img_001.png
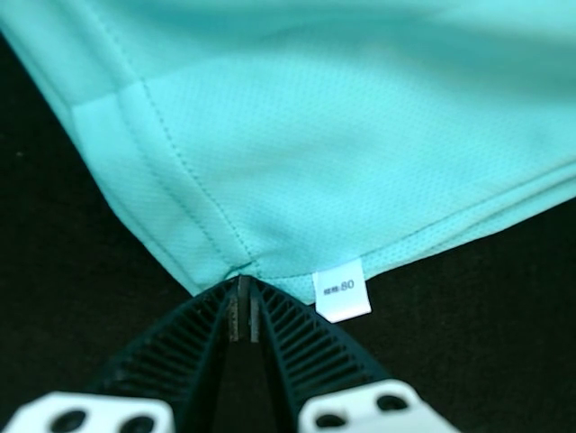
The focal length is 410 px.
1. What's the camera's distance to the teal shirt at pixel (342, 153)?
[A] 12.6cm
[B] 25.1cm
[A]
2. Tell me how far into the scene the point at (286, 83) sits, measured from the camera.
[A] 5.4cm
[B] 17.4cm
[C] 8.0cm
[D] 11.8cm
[D]
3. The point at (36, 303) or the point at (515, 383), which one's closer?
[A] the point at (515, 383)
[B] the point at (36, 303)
[B]
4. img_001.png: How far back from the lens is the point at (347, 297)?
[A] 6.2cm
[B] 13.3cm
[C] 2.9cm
[B]
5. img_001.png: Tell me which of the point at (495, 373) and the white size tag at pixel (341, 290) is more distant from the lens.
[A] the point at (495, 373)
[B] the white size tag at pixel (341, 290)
[A]
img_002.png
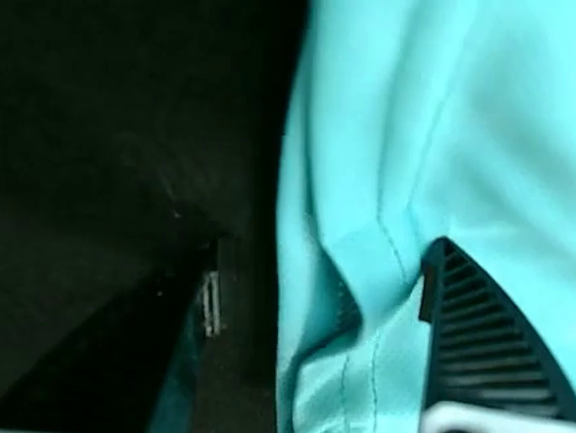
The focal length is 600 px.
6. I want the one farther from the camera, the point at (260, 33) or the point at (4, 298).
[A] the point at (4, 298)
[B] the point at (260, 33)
[A]
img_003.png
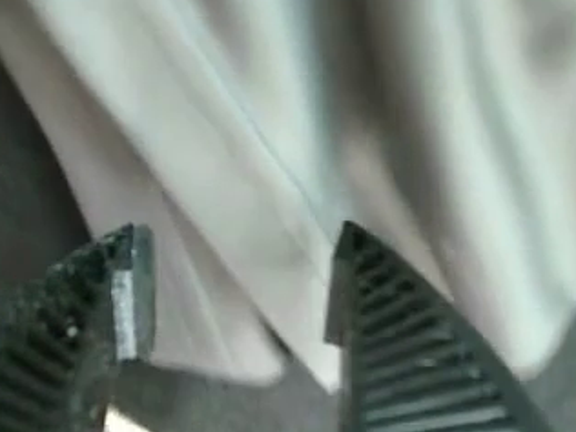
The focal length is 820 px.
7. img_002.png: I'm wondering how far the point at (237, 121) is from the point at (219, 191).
1.7cm
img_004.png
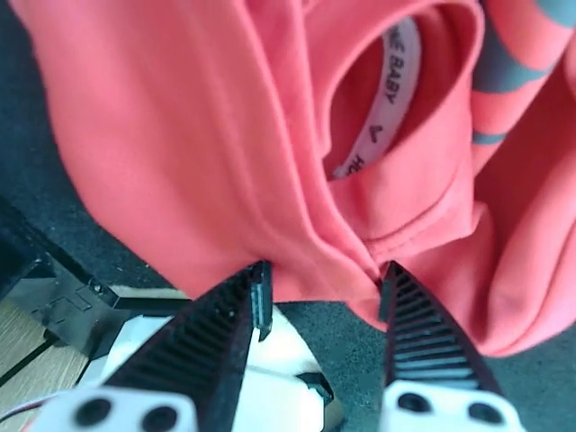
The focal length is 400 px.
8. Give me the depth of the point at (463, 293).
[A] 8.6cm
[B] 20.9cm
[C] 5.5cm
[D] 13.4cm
[D]
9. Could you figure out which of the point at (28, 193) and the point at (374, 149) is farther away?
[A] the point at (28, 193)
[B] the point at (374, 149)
[A]
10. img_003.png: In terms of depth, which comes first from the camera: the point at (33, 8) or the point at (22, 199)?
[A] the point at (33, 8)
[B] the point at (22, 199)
[A]
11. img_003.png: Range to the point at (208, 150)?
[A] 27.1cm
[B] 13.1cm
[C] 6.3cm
[B]
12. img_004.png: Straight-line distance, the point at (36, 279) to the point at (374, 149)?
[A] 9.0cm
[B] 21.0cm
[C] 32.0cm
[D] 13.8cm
[D]
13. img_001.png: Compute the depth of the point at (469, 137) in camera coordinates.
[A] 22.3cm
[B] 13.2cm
[B]
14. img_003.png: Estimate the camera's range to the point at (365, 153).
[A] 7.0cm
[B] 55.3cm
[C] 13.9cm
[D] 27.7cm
[C]
